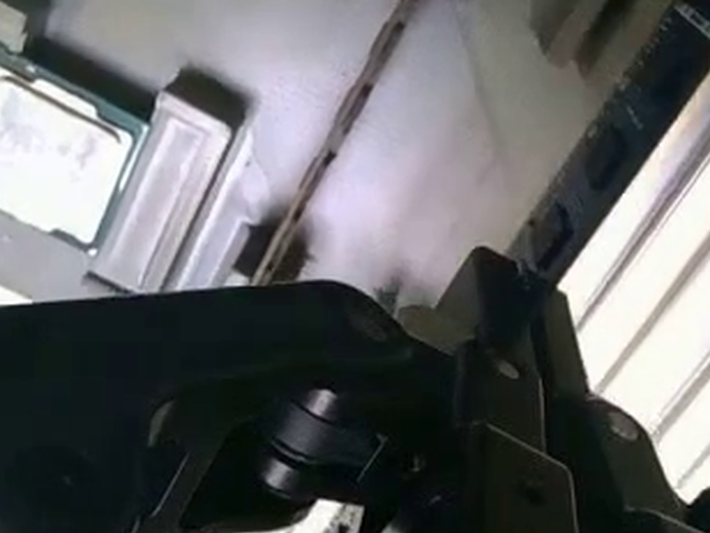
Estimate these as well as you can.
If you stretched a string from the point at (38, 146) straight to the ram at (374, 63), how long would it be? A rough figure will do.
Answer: 78 millimetres
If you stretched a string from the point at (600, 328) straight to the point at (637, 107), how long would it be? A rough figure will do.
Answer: 115 millimetres
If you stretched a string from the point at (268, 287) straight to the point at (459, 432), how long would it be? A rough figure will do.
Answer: 30 millimetres
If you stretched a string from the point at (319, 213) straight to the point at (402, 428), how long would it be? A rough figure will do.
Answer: 118 millimetres
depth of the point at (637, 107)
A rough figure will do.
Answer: 135 millimetres
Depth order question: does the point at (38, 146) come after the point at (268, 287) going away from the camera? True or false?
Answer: True
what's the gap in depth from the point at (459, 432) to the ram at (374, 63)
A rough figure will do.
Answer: 109 millimetres
